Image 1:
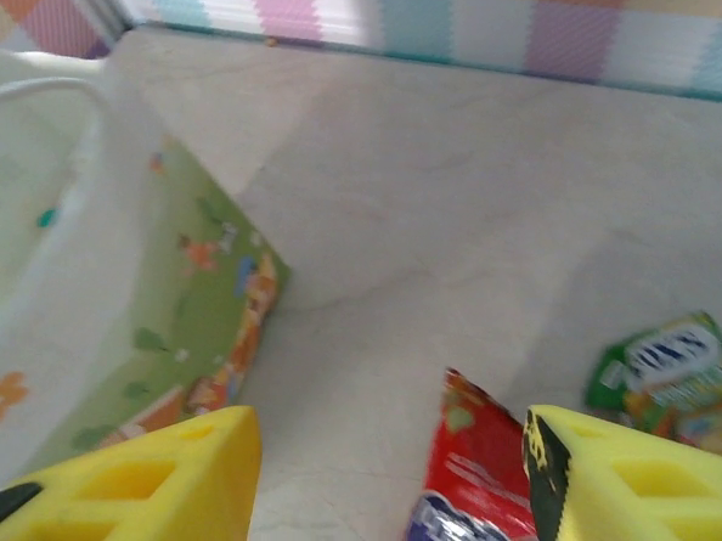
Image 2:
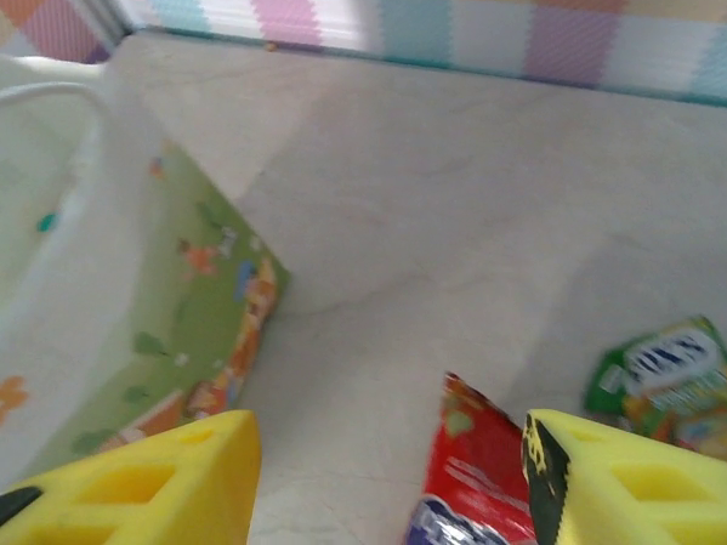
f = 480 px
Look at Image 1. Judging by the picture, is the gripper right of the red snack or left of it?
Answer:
left
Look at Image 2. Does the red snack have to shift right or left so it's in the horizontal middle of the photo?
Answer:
left
